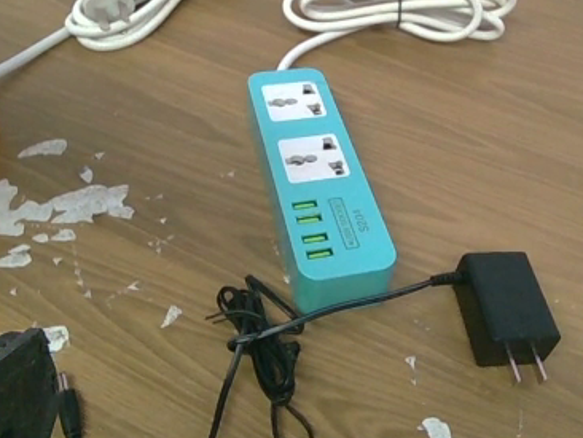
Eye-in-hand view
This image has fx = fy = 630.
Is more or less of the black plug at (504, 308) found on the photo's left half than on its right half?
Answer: less
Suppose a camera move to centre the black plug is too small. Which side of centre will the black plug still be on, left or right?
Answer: right
